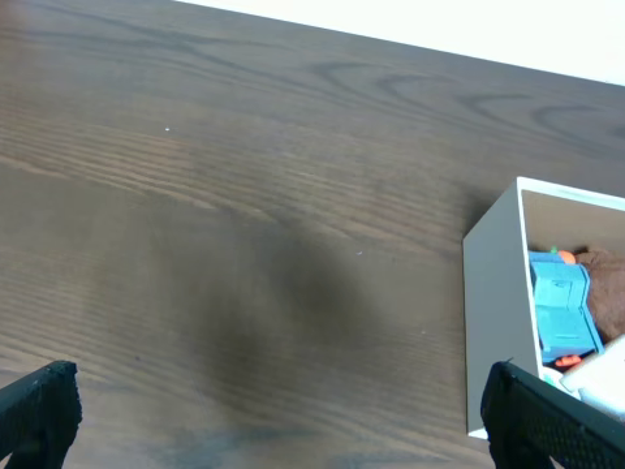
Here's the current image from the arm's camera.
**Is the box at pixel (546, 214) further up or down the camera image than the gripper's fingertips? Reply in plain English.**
In the camera image, the box at pixel (546, 214) appears further up.

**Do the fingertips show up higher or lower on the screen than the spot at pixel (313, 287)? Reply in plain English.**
The fingertips are lower in the image.

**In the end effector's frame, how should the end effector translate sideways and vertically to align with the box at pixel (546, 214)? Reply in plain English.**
Go 0.234 metres right and 0.071 metres down.

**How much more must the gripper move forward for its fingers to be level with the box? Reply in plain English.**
Around 0.264 metres forward.

